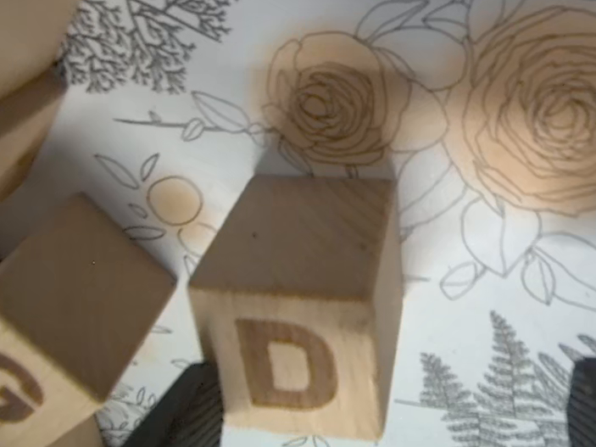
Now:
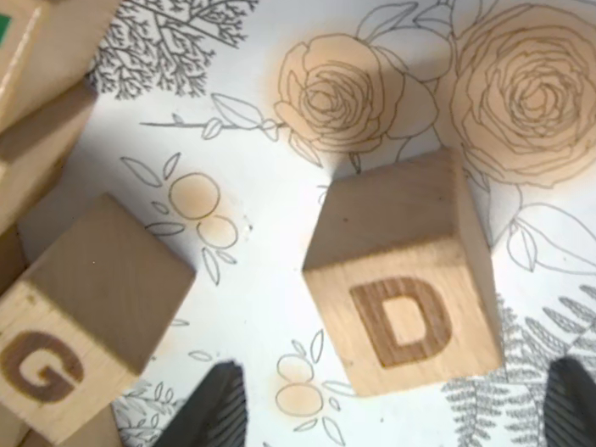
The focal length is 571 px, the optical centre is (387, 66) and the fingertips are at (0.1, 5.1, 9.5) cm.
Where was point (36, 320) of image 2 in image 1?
out of view
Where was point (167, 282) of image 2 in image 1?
[142, 295]
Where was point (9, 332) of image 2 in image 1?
out of view
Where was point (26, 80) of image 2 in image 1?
out of view
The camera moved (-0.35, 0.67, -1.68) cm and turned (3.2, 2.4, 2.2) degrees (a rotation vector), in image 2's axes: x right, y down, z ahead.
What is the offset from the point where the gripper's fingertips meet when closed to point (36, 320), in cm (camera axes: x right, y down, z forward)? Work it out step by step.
Same point in image 1: out of view, so can't triangulate
Depth by eye ≈ 11.0 cm
Right of the camera ≈ -6.8 cm
Down from the camera ≈ 4.6 cm
From the fingertips = (right, down, depth) − fingertips = (-6.8, 4.6, 11.0) − (0.1, 5.1, 9.5) = (-6.9, -0.5, 1.5) cm
Between the fingers? no
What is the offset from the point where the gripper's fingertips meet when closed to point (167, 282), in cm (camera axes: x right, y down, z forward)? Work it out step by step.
Same point in image 1: (142, 295)
Lens distortion: small
With the camera's turn undone = (142, 295) rotated by (-3.2, -2.4, -2.2) degrees = (117, 348)
Shift in y = 348 − 282 = 66 px
Pixels from centre = 348 − 66 = 282 px
Depth = (focal length × move down − pixels from centre × move ahead) / shift = (571 × 0.67 − 282 × (-1.68)) / 66 = (382.57 − (-473.76)) / 66 = 856.33 / 66 = 13.0 cm
Right of the camera ≈ -5.0 cm
Down from the camera ≈ 4.6 cm
From the fingertips = (right, down, depth) − fingertips = (-5.0, 4.6, 13.0) − (0.1, 5.1, 9.5) = (-5.1, -0.5, 3.5) cm
Between the fingers? no
